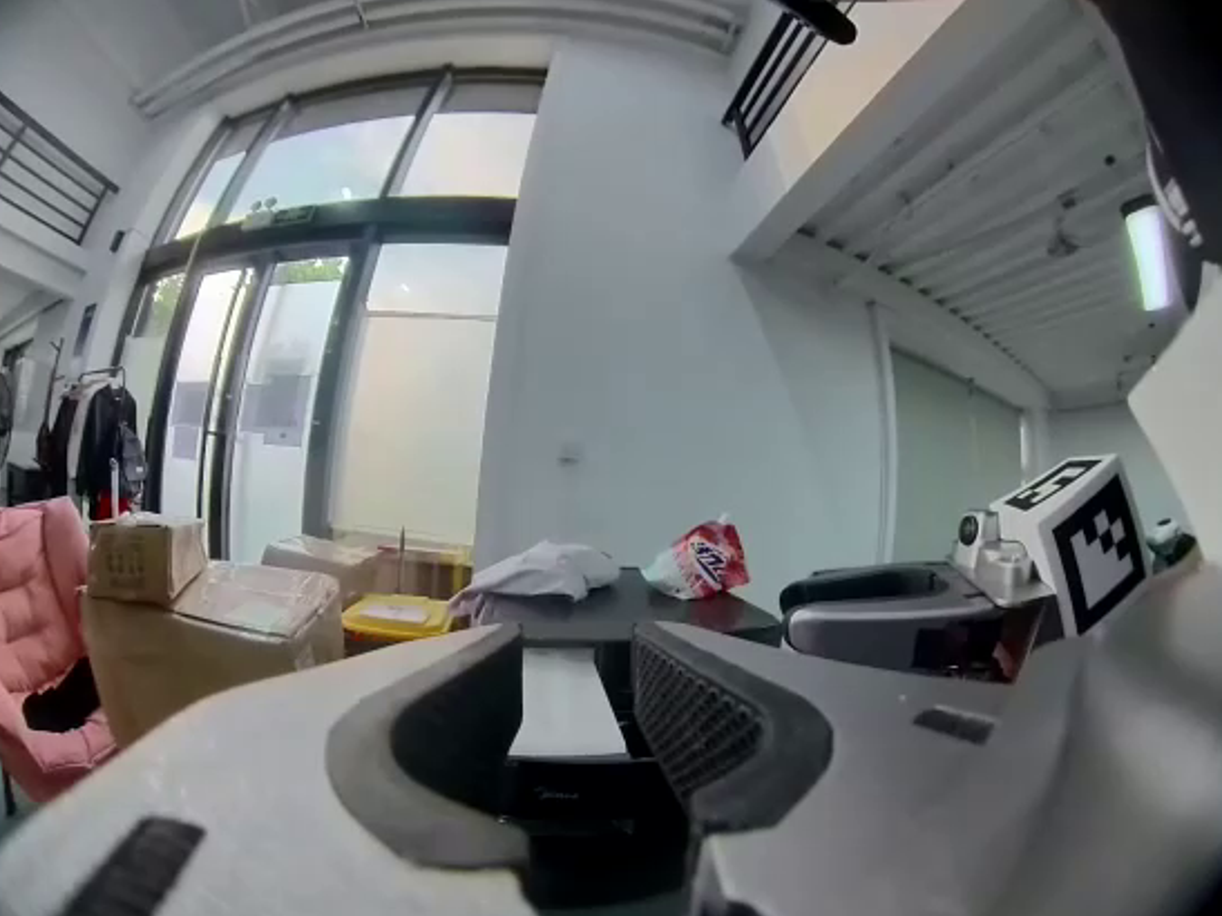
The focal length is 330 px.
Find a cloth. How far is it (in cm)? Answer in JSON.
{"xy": [552, 568], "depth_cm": 69.0}
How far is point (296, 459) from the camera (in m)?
1.553
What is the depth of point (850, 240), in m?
1.472
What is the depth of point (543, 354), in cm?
143.6
